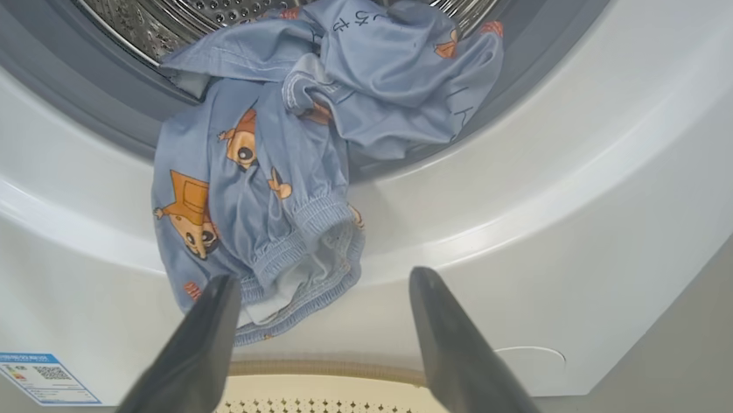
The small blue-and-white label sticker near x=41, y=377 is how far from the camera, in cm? Approximately 35.0cm
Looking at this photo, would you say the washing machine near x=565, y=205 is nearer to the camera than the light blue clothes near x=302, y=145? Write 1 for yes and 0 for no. 0
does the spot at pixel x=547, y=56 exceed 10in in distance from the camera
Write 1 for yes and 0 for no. 0
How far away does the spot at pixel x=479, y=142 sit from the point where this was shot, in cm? Approximately 23.3cm
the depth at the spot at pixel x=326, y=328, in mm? Approximately 313mm
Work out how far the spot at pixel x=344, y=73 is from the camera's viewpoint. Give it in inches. Approximately 8.7in
